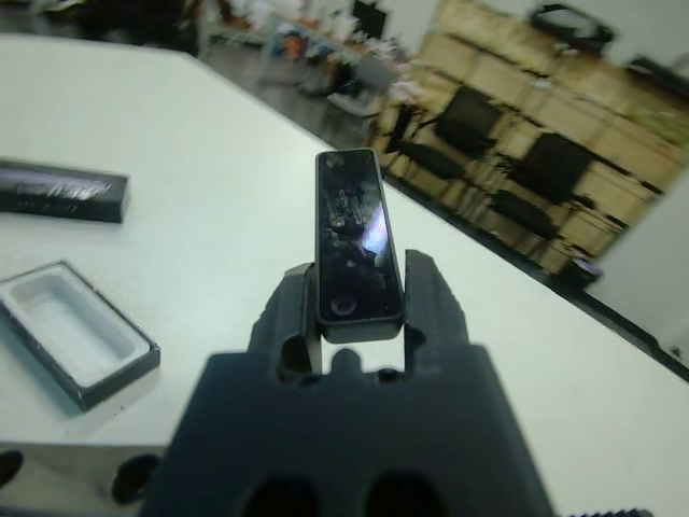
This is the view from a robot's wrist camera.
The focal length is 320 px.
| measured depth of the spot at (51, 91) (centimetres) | 46.9 |
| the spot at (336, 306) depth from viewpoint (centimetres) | 9.9 |
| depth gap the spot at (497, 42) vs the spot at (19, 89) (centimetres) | 211.0 |
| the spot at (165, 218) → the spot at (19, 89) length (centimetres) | 39.1 |
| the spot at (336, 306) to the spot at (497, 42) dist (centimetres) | 330.8 |
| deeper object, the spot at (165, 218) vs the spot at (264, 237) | spot at (264, 237) |
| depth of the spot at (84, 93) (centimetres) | 50.3 |
